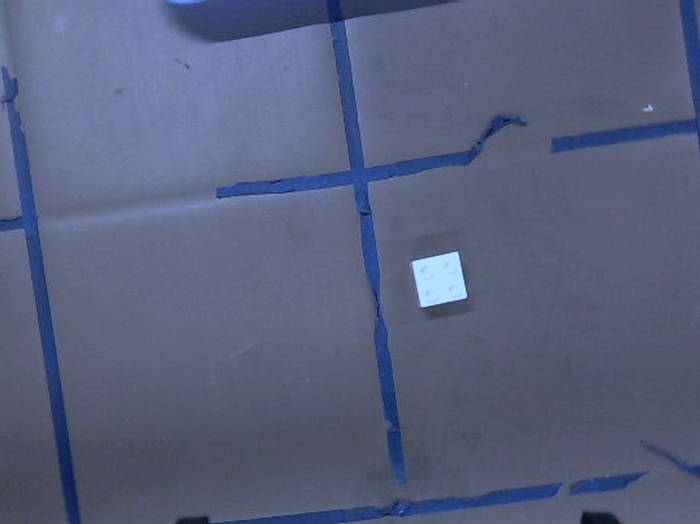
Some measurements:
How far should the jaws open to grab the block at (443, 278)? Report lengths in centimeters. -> 3.3 centimetres
